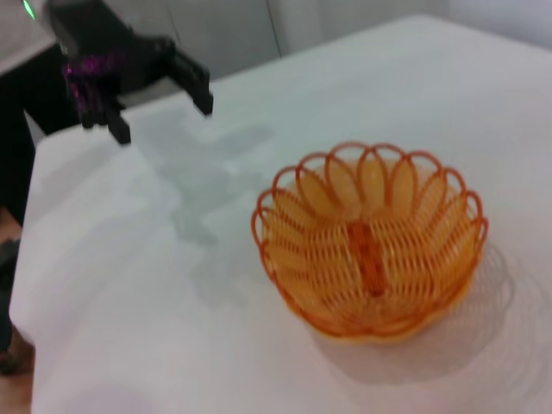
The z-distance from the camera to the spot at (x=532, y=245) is 36 cm.
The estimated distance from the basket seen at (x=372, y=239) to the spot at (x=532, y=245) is 11 cm.
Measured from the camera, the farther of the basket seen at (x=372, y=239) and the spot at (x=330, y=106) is the spot at (x=330, y=106).
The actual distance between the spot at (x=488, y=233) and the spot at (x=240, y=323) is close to 19 cm.
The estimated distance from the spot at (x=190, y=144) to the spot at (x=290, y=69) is 22 cm.
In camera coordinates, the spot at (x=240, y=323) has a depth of 35 cm.
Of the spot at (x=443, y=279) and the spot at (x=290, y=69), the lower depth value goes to the spot at (x=443, y=279).
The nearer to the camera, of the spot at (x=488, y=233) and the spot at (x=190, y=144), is the spot at (x=488, y=233).
